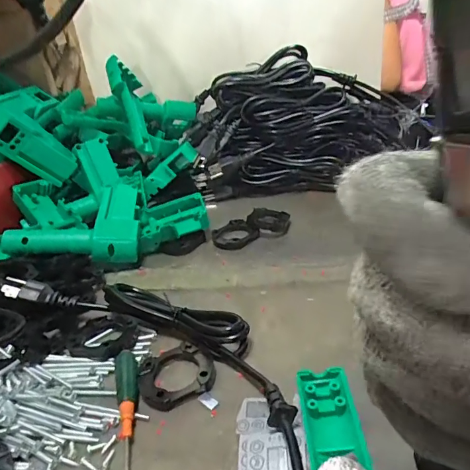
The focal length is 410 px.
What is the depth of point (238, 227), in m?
0.515
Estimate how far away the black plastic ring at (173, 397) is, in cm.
32.3
